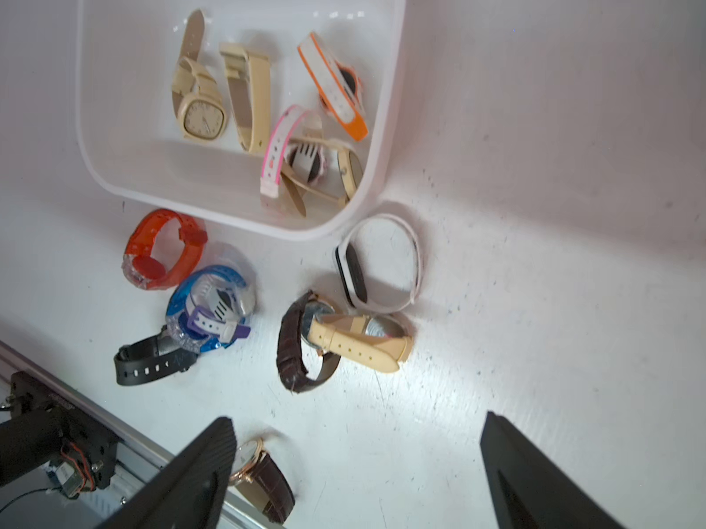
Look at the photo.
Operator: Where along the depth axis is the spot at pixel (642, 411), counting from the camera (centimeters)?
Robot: 17.6 centimeters
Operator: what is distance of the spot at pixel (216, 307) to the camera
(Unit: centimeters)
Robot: 24.7 centimeters
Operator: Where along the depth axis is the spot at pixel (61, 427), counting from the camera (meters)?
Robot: 0.378 meters
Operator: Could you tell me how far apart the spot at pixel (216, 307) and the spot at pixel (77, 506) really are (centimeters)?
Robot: 40.3 centimeters
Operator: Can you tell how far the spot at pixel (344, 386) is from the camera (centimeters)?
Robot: 24.9 centimeters
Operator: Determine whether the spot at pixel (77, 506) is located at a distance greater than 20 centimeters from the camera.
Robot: yep
